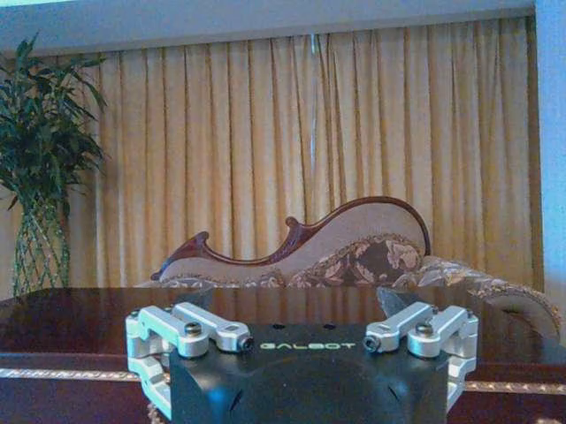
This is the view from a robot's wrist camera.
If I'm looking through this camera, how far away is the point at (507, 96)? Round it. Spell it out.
Two hundred fifty-one centimetres.

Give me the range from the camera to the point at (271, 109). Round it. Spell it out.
Two hundred sixty-seven centimetres.

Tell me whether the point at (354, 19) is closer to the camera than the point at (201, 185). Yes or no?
Yes.

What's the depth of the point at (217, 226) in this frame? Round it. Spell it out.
Two hundred seventy-two centimetres.

